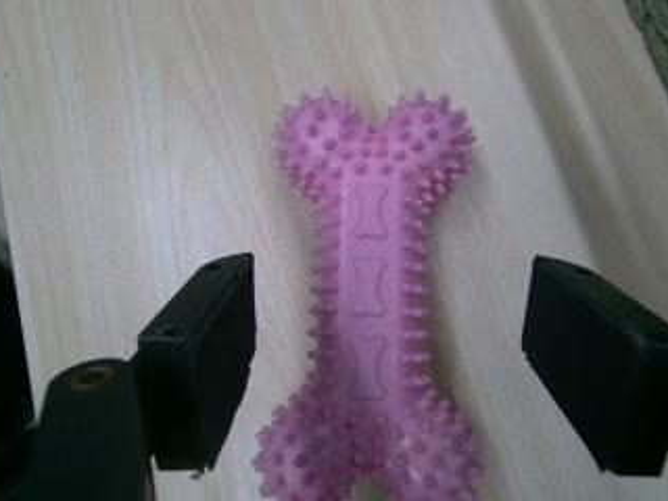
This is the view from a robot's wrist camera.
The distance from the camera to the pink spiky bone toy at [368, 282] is 4.7 in.
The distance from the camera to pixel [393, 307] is 4.6 in.
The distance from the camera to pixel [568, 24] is 6.2 in.
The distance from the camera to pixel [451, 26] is 6.4 in.
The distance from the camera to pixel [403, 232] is 4.8 in.
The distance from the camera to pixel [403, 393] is 4.5 in.
